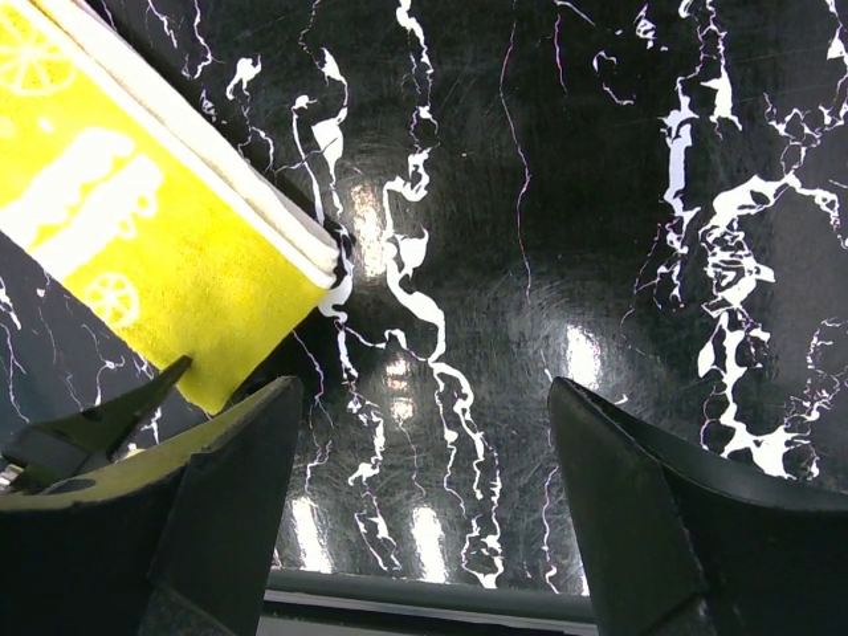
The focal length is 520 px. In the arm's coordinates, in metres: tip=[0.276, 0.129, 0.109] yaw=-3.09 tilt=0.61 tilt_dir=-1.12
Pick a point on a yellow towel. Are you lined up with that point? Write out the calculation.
Yellow towel: pixel (110, 199)
Where the gripper would land, going straight down: (482, 301)
Error right in the picture ≈ -0.182 m
Error up in the picture ≈ 0.045 m
Picture right, in the arm's axes = (cos(yaw), sin(yaw)) = (cos(-3.09), sin(-3.09)) = (-0.999, -0.052)
Picture up, in the arm's axes = (-sin(yaw), cos(yaw)) = (0.052, -0.999)
Move = error right · picture right + error up · picture up = -0.182 · (-0.999, -0.052) + 0.045 · (0.052, -0.999) = (0.184, -0.035) m
New position = tip + move = (0.276, 0.129) + (0.184, -0.035) = (0.460, 0.094) m
Length of the move = √(0.184² + (-0.035)²) = 0.187 m
Lined up (within 0.02 m)? 0.187 ≥ 0.02, so no
